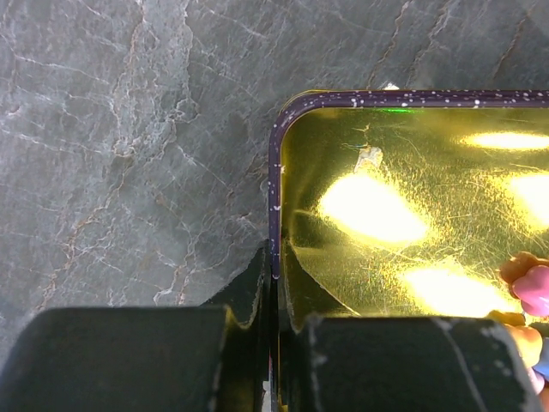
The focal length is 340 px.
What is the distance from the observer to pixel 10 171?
16.3 centimetres

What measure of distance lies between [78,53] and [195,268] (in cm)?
11.3

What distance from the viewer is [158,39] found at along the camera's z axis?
146mm

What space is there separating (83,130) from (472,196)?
18.1 centimetres

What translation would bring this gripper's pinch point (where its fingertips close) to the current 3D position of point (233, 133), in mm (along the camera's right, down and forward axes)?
(-19, -53, 6)

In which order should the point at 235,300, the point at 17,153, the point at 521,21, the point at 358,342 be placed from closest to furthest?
the point at 358,342 < the point at 235,300 < the point at 521,21 < the point at 17,153

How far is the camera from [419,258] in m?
0.159

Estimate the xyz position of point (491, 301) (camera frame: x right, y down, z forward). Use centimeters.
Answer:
(10.5, 4.7, 16.5)

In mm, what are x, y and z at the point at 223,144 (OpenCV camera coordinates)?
(-26, -29, 157)

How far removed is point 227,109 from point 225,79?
0.013m

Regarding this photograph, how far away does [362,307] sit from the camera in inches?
6.55

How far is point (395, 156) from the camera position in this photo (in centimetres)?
14.2

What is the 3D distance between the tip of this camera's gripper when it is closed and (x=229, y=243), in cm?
3.1

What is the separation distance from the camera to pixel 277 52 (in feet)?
0.479

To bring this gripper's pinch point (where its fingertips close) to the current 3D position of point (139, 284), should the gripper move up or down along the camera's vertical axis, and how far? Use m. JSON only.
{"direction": "down", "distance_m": 0.022}

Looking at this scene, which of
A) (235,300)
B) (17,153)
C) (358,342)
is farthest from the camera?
(17,153)

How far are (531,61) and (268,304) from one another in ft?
0.508

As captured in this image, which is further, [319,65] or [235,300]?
[319,65]

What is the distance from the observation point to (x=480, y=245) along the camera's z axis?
0.157 m

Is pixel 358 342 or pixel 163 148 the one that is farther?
pixel 163 148

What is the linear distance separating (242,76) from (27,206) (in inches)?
4.96

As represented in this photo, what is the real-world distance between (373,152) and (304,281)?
2.80 inches

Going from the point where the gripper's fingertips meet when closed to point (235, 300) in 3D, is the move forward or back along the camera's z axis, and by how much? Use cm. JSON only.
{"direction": "back", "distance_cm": 6.7}

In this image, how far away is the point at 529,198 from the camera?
0.148 metres

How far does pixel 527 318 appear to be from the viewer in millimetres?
167

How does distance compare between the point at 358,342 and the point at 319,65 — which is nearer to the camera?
the point at 358,342

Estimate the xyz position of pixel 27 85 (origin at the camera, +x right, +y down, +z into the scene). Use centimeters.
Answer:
(-11.6, -5.6, 15.2)
